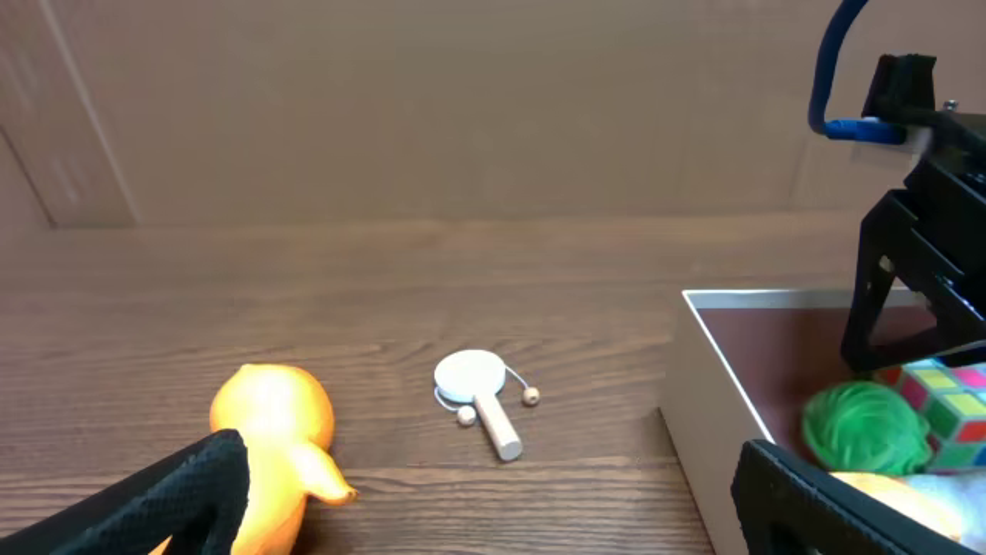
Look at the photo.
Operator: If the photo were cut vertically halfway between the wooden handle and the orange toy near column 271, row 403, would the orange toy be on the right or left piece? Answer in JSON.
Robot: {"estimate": "left"}
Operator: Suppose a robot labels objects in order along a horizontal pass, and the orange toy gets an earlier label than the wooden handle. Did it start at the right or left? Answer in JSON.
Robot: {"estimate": "left"}
